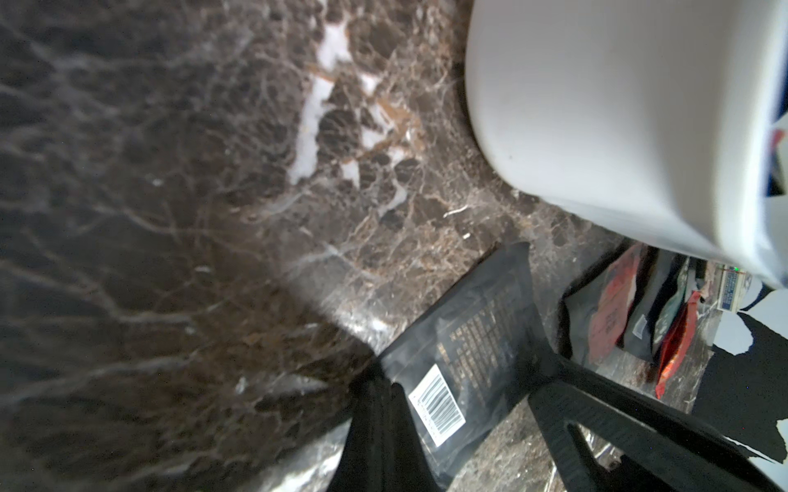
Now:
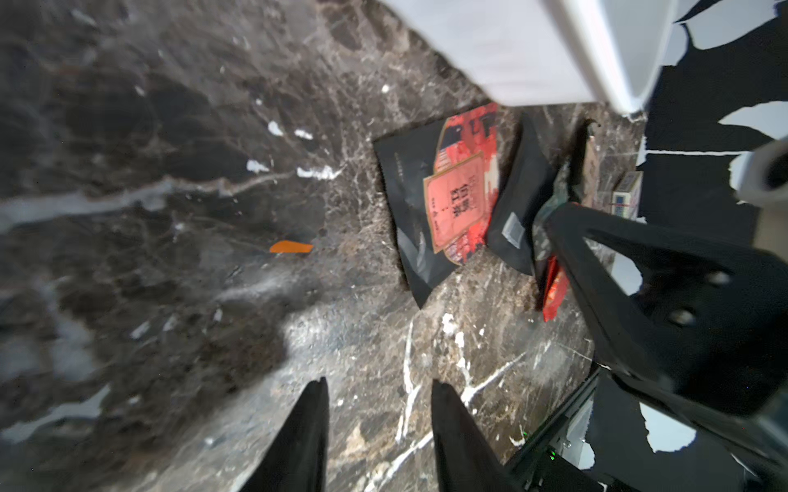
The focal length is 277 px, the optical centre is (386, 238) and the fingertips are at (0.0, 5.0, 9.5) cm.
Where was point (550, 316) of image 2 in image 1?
[661, 389]
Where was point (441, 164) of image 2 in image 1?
[603, 300]
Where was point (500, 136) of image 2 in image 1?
[639, 257]
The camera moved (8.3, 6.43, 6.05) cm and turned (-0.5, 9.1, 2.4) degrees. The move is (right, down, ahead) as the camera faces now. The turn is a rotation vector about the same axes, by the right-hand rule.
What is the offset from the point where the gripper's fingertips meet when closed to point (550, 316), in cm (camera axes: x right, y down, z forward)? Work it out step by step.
Same point in image 1: (661, 389)
Lens distortion: small, but non-square pixels can throw off triangulation
Depth by eye: about 27.7 cm
Right of the camera: about 16.5 cm
Down from the camera: about 7.3 cm
Offset = (right, down, depth) - fingertips = (16.5, 7.3, 27.7) - (0.0, 5.0, 9.5) = (16.5, 2.3, 18.2) cm
Between the fingers? no
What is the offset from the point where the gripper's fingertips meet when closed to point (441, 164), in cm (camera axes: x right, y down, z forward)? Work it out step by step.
Same point in image 1: (603, 300)
Lens distortion: small
Corrected for the turn = (603, 300) rotated by (0.5, -9.1, -2.4) degrees = (541, 284)
Shift in y = 284 - 164 = 120 px
Pixels from centre = 284 - 238 = 46 px
Depth = (focal length * move down - pixels from centre * move ahead) / shift = (277 * 6.43 - 46 * 6.05) / 120 = (1781.11 - 278.3) / 120 = 1502.81 / 120 = 12.5 cm
Right of the camera = (x - centre x) * depth / focal length = (441 - 386) * 12.5 / 277 = 2.5 cm
Down from the camera = (y - centre y) * depth / focal length = (164 - 238) * 12.5 / 277 = -3.3 cm
Offset = (right, down, depth) - fingertips = (2.5, -3.3, 12.5) - (0.0, 5.0, 9.5) = (2.5, -8.3, 3.0) cm
Between the fingers? no
